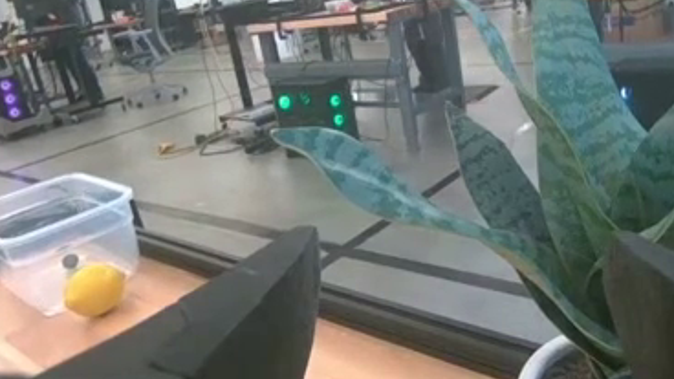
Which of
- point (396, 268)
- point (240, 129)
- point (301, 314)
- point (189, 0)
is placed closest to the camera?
point (301, 314)

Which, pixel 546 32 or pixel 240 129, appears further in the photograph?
pixel 240 129

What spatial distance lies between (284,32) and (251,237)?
1.312 meters

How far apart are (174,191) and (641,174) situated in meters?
3.584

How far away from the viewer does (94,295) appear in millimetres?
547

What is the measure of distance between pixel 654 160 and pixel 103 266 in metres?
0.496

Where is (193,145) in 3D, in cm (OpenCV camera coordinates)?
(-100.0, -31.7, 438.3)

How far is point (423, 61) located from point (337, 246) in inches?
62.65

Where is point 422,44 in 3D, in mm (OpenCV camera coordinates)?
(528, -890, 3606)

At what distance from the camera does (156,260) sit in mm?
634

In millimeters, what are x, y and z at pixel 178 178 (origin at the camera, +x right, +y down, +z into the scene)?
(-963, -73, 3846)

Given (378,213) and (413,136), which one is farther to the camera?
(413,136)

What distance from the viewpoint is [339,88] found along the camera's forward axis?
11.420ft

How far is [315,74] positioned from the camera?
11.902 feet

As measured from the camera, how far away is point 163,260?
628mm

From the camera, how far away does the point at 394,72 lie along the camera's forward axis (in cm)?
335.9

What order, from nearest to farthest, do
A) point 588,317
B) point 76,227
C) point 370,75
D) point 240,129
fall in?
point 588,317, point 76,227, point 370,75, point 240,129

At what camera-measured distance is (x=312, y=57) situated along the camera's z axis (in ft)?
12.360

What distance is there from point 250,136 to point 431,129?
1.265 metres

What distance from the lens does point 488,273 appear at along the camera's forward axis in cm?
209.5

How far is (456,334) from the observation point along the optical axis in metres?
0.389

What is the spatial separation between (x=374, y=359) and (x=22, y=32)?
5250 mm

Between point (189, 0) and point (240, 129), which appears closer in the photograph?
point (240, 129)
